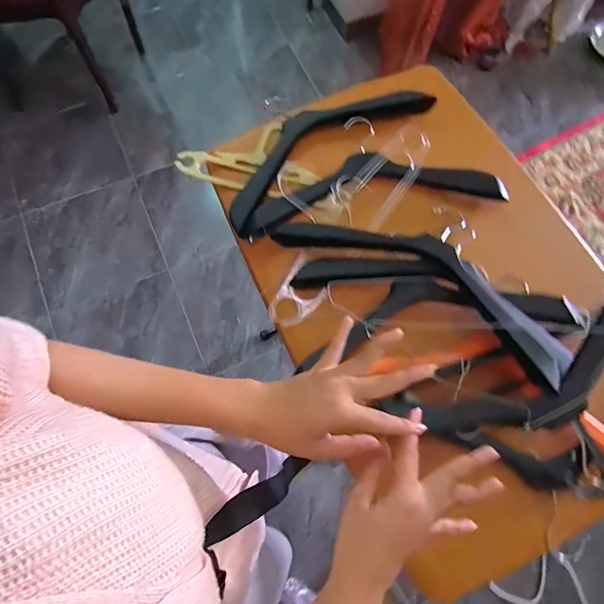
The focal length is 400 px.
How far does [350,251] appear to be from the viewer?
593 millimetres

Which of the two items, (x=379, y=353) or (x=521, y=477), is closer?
(x=379, y=353)

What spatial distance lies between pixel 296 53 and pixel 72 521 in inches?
80.80

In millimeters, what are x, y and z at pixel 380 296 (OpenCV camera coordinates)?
(117, -8, 597)

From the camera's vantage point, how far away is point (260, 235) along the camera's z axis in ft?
2.028

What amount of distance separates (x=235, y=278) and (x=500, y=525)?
1.082m

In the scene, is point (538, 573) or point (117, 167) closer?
point (538, 573)

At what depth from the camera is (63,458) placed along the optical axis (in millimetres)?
172

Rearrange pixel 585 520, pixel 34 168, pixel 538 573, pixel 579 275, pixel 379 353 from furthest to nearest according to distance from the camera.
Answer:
pixel 34 168
pixel 538 573
pixel 579 275
pixel 585 520
pixel 379 353

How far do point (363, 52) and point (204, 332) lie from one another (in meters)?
1.452

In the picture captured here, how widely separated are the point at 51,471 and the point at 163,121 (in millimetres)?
1746

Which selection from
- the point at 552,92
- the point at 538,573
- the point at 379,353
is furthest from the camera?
the point at 552,92

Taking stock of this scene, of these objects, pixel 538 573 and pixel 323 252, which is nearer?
pixel 323 252

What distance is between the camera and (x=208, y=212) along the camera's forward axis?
147.9 cm

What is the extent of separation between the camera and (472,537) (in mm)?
521

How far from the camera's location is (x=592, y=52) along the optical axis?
198.0cm

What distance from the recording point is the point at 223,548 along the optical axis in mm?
322

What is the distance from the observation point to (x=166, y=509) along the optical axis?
0.206 metres

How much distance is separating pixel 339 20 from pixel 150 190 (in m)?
1.254

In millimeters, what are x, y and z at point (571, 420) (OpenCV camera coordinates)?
(325, 143, 483)

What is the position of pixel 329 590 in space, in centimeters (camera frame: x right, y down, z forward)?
(2.1, 22.0, 30.6)

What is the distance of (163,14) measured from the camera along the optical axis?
1.977 m

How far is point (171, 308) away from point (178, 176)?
508 mm
